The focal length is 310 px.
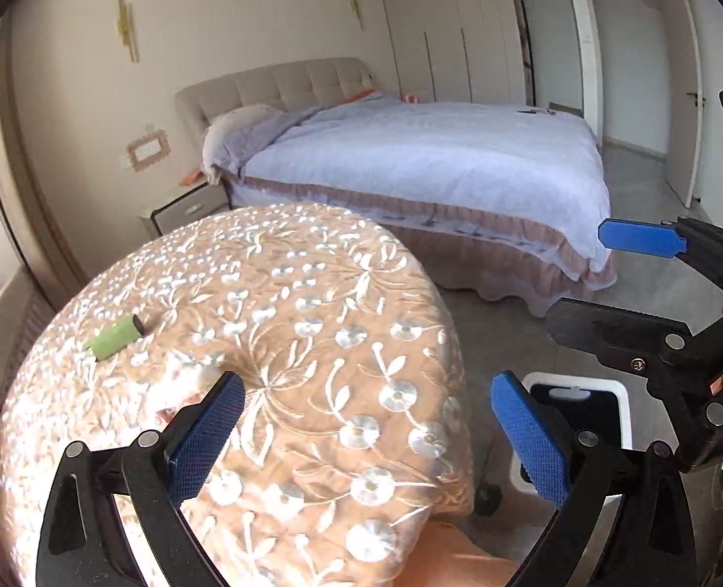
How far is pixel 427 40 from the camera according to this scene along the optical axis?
237.9 cm

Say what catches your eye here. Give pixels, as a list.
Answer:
- round lace-covered table (315,348)

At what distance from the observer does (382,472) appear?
14.6 cm

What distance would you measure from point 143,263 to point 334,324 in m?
0.45

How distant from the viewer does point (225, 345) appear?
25.7cm

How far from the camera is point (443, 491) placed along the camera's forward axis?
0.14m

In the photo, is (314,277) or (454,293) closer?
(314,277)

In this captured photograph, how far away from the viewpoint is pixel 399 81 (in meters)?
2.89

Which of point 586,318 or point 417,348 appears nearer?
point 586,318

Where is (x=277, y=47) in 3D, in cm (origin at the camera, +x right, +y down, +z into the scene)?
(-65.5, -189.4, 172.3)

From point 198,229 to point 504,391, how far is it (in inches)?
23.48

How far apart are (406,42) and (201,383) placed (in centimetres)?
373.6

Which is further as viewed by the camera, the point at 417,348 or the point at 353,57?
the point at 353,57

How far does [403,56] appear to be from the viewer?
8.743 feet

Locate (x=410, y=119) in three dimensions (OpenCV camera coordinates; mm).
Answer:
(238, -863, 1327)

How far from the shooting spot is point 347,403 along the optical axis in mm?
190

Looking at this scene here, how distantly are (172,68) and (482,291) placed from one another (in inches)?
84.19

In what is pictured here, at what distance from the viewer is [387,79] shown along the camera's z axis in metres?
2.73
